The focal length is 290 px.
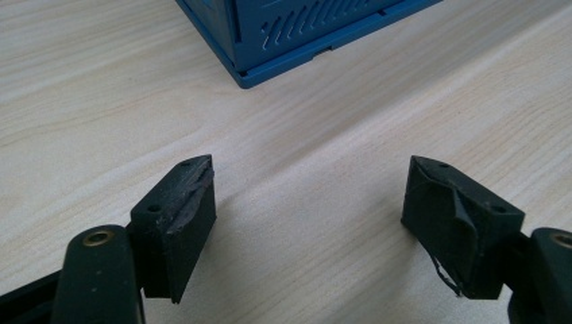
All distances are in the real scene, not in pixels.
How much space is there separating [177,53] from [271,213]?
98 mm

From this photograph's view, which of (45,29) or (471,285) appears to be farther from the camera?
(45,29)

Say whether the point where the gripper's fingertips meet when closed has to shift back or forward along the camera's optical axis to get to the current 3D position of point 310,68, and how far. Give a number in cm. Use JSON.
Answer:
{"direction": "forward", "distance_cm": 2.8}

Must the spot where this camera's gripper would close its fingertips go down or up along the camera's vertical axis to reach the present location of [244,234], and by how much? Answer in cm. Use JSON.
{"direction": "down", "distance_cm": 1.8}

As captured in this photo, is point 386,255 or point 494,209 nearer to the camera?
point 494,209

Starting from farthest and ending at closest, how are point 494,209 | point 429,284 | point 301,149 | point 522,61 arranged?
point 522,61, point 301,149, point 429,284, point 494,209

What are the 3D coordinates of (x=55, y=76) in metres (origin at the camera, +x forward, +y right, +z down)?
(0.139, -0.111, -0.041)

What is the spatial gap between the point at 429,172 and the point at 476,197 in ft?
0.046

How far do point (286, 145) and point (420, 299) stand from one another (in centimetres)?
7.1

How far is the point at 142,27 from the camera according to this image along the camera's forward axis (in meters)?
0.157

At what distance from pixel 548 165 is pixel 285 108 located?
0.108 meters

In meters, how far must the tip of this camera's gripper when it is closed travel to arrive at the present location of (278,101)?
0.041

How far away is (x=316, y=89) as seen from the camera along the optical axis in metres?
0.134

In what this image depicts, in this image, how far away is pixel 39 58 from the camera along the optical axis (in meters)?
0.145

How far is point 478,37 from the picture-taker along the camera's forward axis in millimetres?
152

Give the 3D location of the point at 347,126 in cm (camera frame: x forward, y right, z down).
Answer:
(12.4, 2.6, -1.5)

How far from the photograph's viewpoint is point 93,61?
144 mm

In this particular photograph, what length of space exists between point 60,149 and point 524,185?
18.4cm

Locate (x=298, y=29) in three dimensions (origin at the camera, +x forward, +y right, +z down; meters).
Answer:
(0.130, 0.006, -0.059)

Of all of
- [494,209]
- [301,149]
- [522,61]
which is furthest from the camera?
[522,61]

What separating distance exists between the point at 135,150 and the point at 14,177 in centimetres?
4.6

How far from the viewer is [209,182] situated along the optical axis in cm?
8.4

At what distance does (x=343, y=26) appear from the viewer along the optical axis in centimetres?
14.5

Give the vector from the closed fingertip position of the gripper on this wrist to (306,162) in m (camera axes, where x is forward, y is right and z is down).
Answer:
(0.002, -0.001, -0.007)

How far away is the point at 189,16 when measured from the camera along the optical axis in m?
0.158

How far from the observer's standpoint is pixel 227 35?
4.64 inches

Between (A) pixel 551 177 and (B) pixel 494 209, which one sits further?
(A) pixel 551 177
